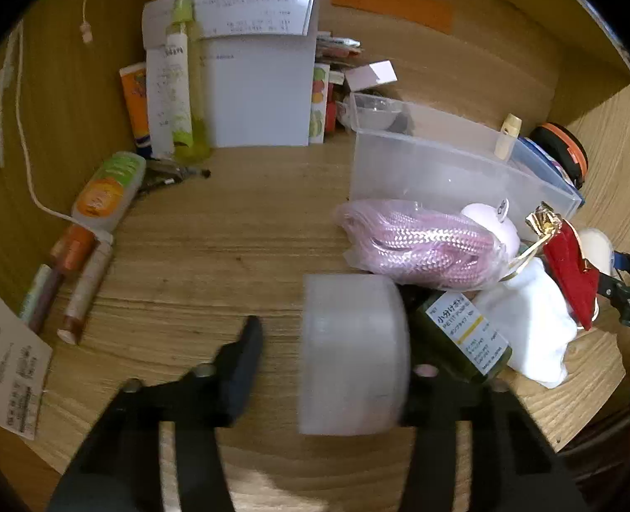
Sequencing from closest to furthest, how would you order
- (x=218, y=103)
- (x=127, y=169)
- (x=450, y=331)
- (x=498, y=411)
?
(x=498, y=411) < (x=450, y=331) < (x=127, y=169) < (x=218, y=103)

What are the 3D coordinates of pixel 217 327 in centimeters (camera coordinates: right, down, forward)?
(-5.5, 4.0, 13.2)

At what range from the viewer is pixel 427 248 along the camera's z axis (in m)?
0.104

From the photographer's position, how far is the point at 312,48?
0.214 m

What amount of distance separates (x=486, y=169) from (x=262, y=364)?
0.214m

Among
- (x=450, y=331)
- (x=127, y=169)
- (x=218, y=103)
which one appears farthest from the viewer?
(x=218, y=103)

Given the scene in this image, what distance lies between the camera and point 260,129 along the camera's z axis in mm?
287

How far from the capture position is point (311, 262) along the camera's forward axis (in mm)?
172

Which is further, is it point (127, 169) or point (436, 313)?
point (127, 169)

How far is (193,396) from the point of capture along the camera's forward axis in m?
0.064

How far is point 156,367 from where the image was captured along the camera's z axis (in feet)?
0.360

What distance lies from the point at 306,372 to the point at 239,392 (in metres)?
0.025

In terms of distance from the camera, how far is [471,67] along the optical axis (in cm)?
30.4

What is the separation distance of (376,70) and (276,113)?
15.6 centimetres

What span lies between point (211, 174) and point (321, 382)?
239mm

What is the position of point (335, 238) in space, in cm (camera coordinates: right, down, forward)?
(1.5, -1.3, 18.9)

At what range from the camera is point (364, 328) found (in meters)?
0.085

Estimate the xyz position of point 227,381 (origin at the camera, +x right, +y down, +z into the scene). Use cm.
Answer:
(-2.9, 4.1, 7.3)

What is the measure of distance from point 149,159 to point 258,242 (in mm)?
219

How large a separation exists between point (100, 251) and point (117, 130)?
165 millimetres

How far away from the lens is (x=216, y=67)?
22.2 centimetres

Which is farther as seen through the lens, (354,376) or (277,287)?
(277,287)

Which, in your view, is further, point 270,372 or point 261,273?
point 261,273
